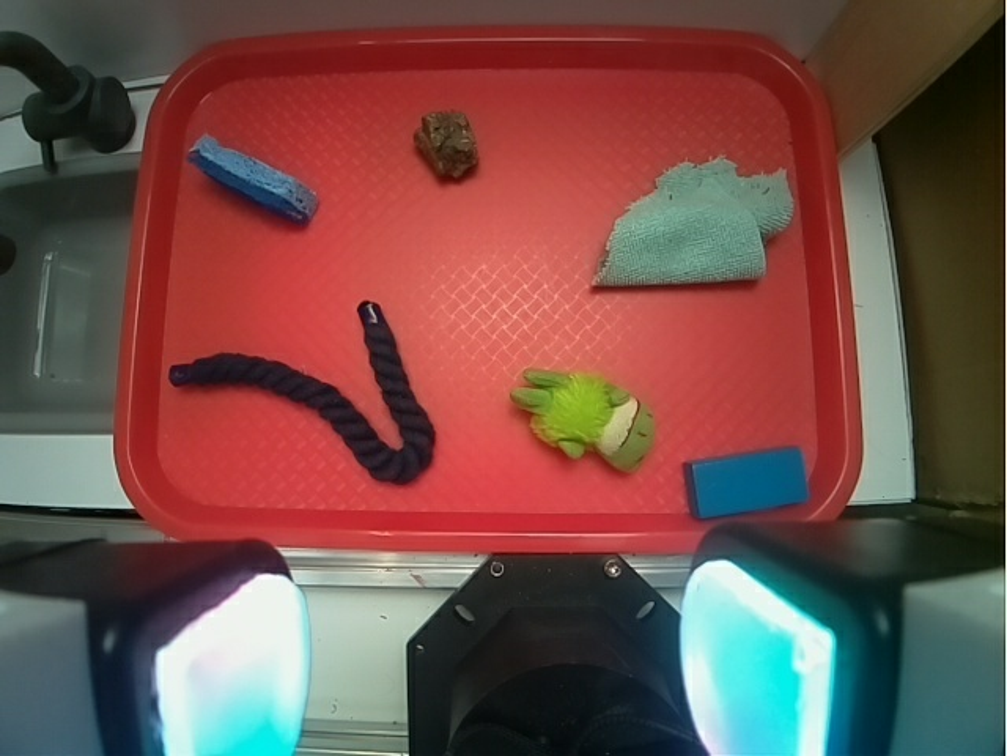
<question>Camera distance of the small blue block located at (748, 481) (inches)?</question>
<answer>11.3 inches.</answer>
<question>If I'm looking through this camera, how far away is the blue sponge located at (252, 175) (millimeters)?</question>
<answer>302 millimeters, roughly.</answer>
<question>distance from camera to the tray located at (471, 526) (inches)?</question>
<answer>I'd say 11.5 inches.</answer>
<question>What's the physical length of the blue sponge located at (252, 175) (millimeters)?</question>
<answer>Roughly 80 millimeters at its longest.</answer>
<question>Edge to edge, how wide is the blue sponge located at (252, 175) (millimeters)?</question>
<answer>24 millimeters or so.</answer>
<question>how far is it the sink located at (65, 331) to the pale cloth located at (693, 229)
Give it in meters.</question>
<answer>0.404 meters or so.</answer>
